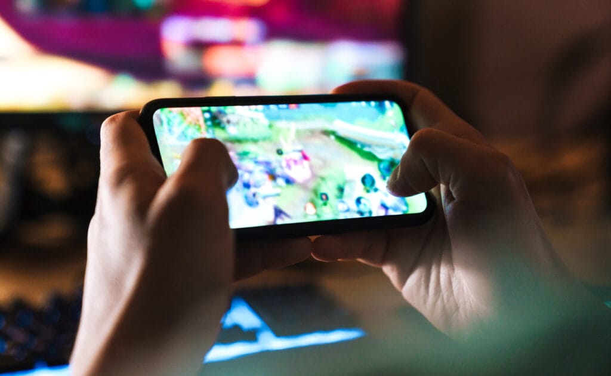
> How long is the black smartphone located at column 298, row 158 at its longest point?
About 150mm.
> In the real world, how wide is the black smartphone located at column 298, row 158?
About 71mm.
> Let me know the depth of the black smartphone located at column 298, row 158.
About 385mm.
